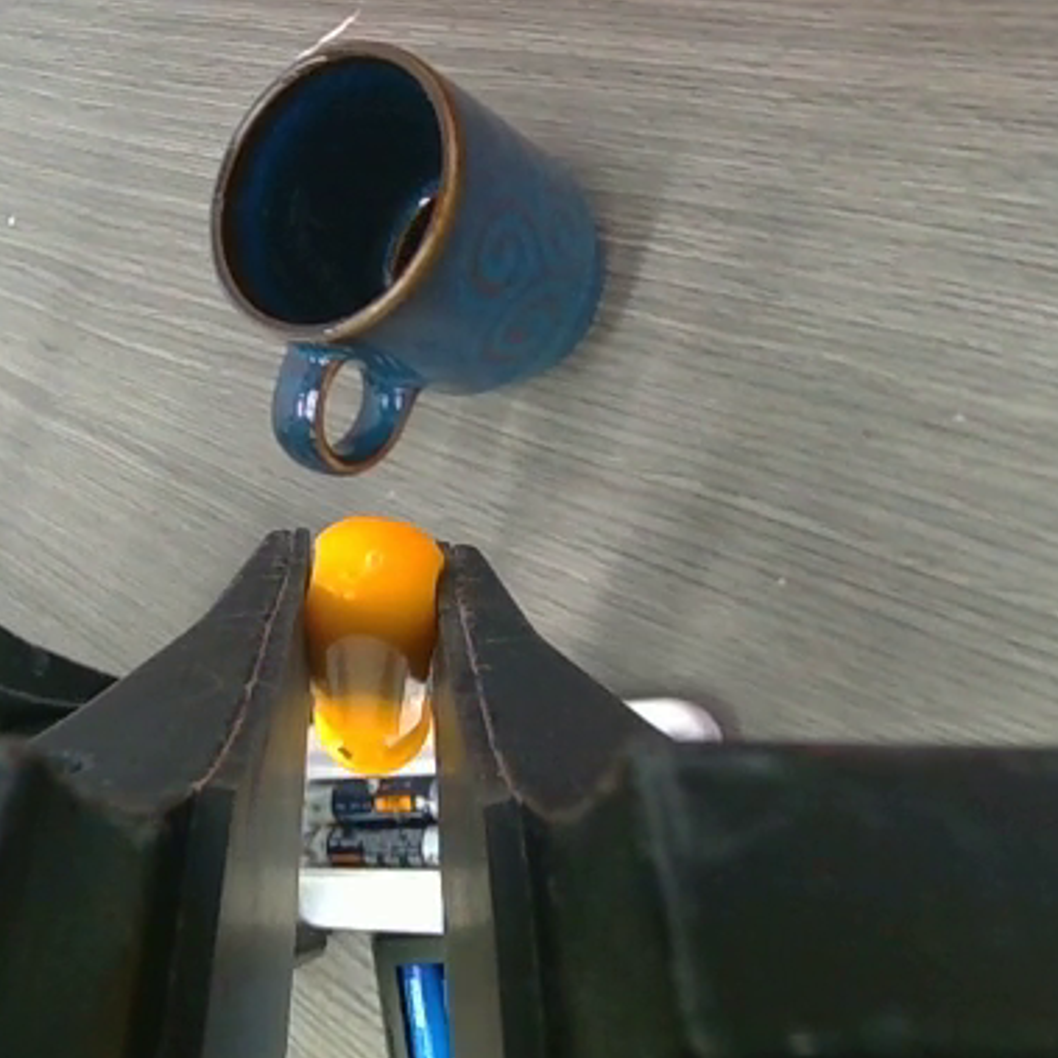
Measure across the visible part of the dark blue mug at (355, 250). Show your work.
Actual span ≈ 7.0 cm
Edges: (245, 312), (536, 151)
Span in pixels = √((536 - 245)² + (312 - 151)²) = 333 px
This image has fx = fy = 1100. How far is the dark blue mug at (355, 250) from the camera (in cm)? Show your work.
Depth = focal length · actual span / span in pixels = 1100 · 7.0 / 333 = 23.1 cm
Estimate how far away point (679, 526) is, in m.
0.250
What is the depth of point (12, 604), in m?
0.388
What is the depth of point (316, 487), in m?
0.314
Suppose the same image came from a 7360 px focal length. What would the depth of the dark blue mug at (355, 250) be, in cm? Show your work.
Depth = focal length · actual span / span in pixels = 7360 · 7.0 / 333 = 154.7 cm
